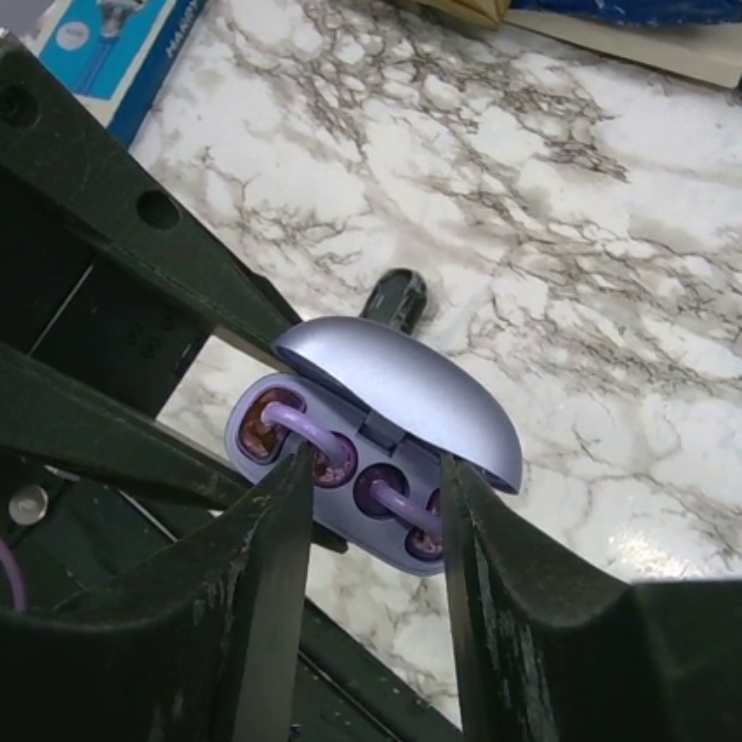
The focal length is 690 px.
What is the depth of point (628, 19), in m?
0.48
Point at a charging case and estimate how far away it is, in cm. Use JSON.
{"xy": [400, 404], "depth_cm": 13.7}
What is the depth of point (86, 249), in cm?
15.4
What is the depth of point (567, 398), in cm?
46.6
